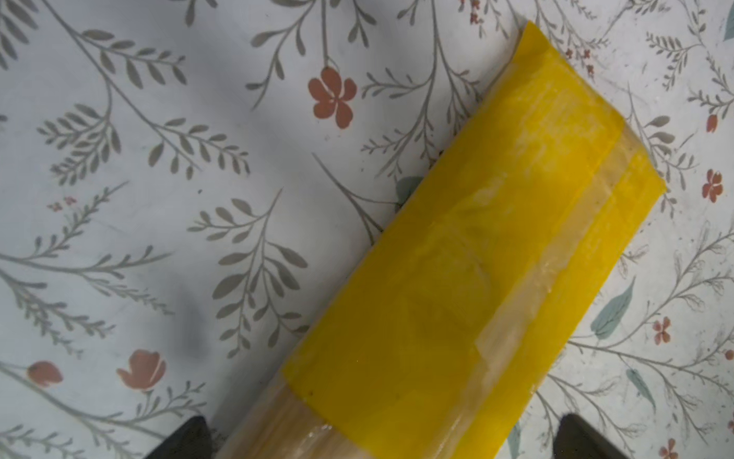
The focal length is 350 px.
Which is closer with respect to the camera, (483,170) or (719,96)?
(483,170)

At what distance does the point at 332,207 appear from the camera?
0.129 m

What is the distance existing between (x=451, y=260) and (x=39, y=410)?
5.13 inches

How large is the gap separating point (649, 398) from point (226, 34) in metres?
0.244

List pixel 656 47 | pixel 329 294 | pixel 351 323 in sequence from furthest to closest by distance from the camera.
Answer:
1. pixel 656 47
2. pixel 329 294
3. pixel 351 323

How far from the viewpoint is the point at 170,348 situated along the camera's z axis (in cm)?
11.6

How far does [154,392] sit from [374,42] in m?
0.135

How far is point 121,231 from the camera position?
0.112 metres

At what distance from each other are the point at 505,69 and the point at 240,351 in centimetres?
14.6

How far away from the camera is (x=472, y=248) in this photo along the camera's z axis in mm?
114

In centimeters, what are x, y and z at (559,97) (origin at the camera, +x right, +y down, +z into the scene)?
(7.0, -4.4, 12.4)

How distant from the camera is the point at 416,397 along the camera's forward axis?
10.7 centimetres

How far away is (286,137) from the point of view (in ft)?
0.407

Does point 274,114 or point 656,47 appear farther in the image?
point 656,47

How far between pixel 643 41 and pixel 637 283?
11.1cm

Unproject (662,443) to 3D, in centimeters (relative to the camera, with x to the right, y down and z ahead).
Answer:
(15.6, 10.5, 17.6)

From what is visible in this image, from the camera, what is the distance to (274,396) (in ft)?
0.348

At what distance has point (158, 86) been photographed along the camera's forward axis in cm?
11.4

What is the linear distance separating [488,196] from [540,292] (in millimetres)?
36

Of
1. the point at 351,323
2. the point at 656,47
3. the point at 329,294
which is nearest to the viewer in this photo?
the point at 351,323

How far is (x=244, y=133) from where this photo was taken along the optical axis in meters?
0.120

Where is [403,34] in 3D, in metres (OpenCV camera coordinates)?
(0.014, -0.069, 0.134)

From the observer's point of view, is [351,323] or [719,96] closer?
[351,323]
